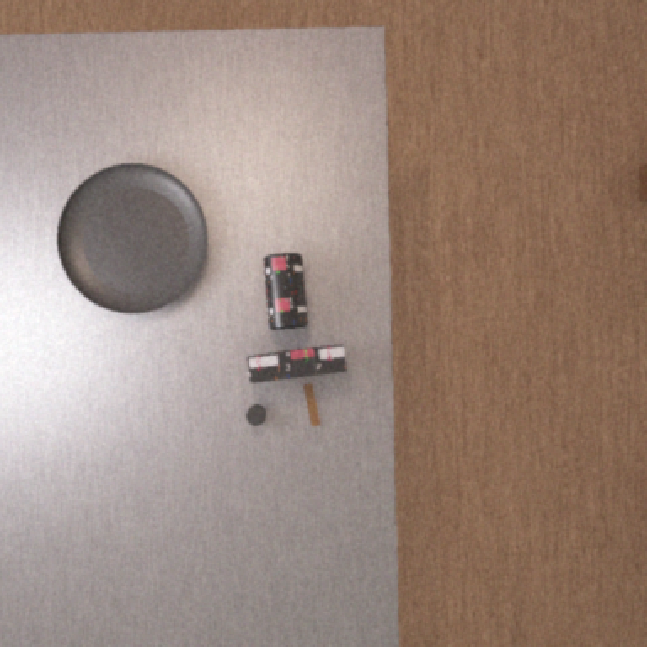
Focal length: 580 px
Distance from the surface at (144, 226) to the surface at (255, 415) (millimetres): 373 mm
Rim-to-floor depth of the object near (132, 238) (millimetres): 24 mm
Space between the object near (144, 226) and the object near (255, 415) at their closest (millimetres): 219 mm
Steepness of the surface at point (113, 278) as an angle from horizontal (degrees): 1 deg
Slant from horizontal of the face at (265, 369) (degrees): 0 deg
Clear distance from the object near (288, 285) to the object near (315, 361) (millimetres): 35 mm
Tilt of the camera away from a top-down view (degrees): 4 deg
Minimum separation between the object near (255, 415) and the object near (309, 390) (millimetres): 71 mm
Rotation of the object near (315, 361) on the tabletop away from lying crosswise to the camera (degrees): 7 deg
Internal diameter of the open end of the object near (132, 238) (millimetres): 251 mm
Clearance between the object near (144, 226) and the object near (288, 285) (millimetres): 95 mm
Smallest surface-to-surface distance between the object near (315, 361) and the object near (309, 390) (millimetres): 18 mm
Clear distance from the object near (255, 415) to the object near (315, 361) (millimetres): 42 mm
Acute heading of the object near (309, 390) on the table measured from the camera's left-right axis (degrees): 78 deg
